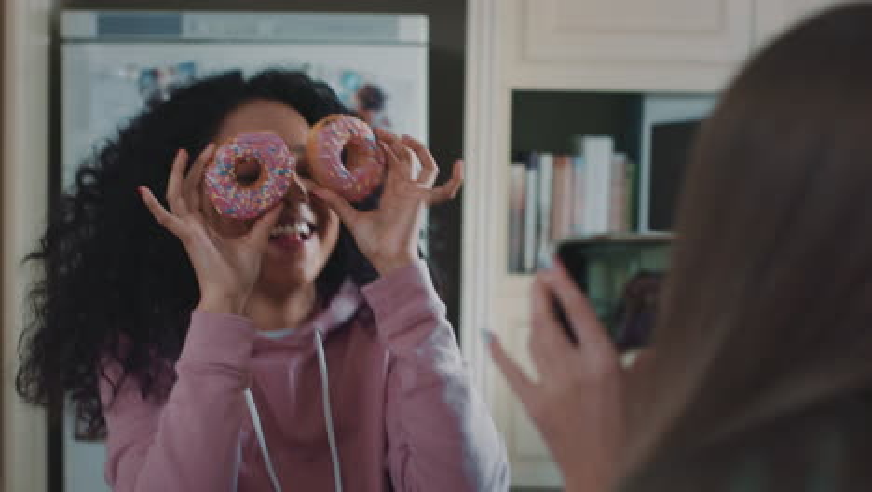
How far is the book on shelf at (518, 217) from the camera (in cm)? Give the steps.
Opposite edges: (517, 162), (515, 273)
Actual size ≈ 28.3 cm
Size in the image = sqrt((517 - 515)^2 + (273 - 162)^2) = 111 px
Focal length ≈ 870 px
Distance from the camera = focal length * actual size / size in the image = 870 * 28.3 / 111 = 221.8 cm
